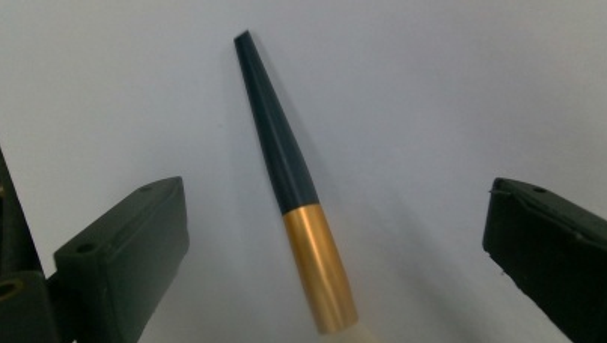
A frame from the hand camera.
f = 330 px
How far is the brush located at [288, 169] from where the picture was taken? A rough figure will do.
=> 14 cm
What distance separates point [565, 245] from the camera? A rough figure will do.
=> 7 cm
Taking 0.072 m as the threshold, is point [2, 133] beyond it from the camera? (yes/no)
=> Yes
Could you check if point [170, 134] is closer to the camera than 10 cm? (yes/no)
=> No
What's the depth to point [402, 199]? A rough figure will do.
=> 14 cm
